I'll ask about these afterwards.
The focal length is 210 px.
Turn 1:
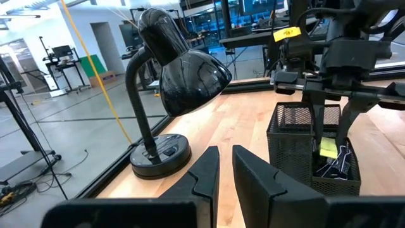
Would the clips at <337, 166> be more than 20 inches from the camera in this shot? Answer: no
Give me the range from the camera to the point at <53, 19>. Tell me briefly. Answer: Estimated at 196.5 inches.
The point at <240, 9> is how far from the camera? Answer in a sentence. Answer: I'd estimate 45.3 inches.
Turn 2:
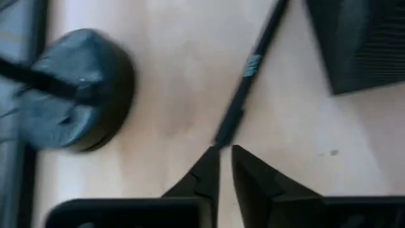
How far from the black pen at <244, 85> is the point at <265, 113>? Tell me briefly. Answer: Around 1.1 inches.
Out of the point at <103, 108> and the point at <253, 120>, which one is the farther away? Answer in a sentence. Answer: The point at <103, 108> lies farther out.
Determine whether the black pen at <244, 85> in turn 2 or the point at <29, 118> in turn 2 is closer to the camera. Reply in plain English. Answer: The black pen at <244, 85> in turn 2, by the look of it.
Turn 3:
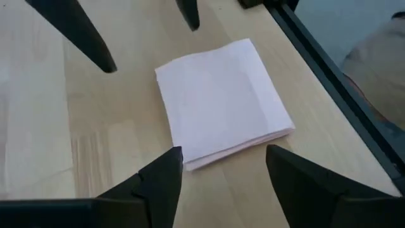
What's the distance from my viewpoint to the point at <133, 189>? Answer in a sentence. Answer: I'd say 2.5 inches.
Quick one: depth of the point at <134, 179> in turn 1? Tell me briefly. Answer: 15.6 inches from the camera.
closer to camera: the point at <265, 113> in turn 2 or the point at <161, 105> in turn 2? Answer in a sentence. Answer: Pretty sure it's the point at <265, 113> in turn 2.
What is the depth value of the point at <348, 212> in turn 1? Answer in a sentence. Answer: The camera is 1.4 inches from the point at <348, 212> in turn 1.
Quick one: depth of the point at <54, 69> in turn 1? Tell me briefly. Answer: Looks like 205.3 inches.
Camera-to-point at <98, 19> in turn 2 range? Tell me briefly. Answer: About 10.1 inches.
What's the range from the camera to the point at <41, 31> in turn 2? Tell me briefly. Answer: Maybe 11.0 inches.
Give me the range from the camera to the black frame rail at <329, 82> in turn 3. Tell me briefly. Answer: 5.4 inches.
